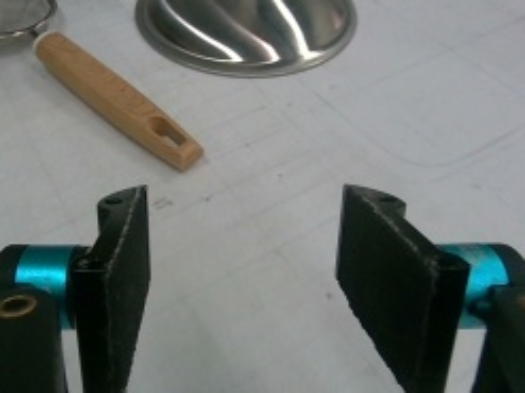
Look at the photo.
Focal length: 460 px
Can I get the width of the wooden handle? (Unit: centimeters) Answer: Around 2.0cm.
